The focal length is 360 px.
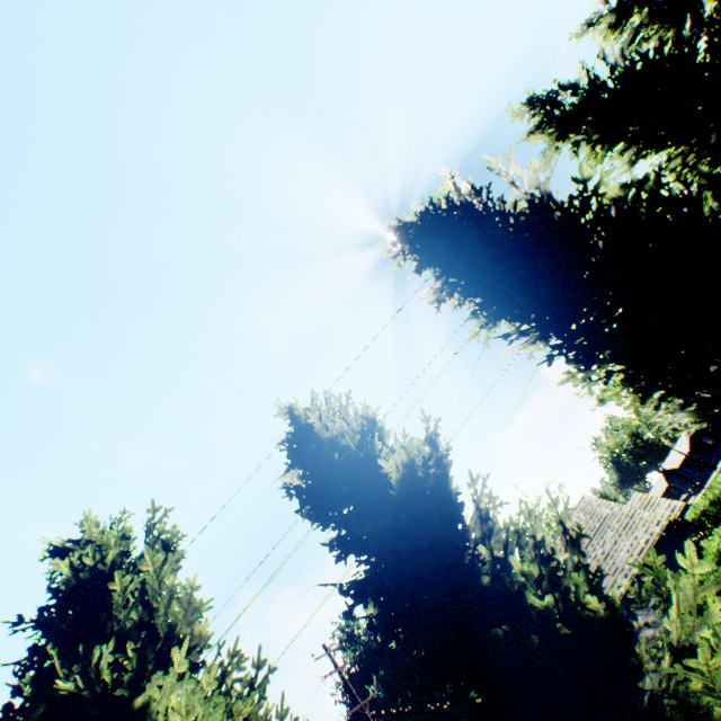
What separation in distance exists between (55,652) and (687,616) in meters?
8.43

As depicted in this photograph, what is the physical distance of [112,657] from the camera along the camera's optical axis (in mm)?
5637

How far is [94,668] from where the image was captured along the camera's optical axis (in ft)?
18.6

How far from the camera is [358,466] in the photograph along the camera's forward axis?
18.6ft

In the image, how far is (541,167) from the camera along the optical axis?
7254mm

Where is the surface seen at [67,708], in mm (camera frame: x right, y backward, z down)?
(-4344, -5336, 5144)

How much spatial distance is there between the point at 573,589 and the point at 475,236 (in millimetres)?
5773

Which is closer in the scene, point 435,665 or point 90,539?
point 435,665

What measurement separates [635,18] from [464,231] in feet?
32.7

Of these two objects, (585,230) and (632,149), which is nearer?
(585,230)

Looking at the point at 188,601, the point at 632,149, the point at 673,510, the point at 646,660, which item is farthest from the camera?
the point at 673,510

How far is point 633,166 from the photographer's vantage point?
31.0 ft

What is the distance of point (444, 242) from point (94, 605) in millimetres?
9915

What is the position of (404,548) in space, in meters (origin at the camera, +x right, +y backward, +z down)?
(0.58, -4.70, 2.45)

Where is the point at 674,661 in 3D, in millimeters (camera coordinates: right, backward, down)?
(3367, -3869, 3234)

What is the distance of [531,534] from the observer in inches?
170

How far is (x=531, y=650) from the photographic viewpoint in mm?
3447

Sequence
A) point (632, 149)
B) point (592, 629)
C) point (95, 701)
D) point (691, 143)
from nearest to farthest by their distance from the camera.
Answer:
1. point (592, 629)
2. point (95, 701)
3. point (691, 143)
4. point (632, 149)

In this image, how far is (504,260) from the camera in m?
6.53

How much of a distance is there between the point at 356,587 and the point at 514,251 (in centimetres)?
603

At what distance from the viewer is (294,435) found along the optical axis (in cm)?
737

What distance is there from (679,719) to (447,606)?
243 centimetres

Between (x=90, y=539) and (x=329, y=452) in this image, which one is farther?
(x=90, y=539)
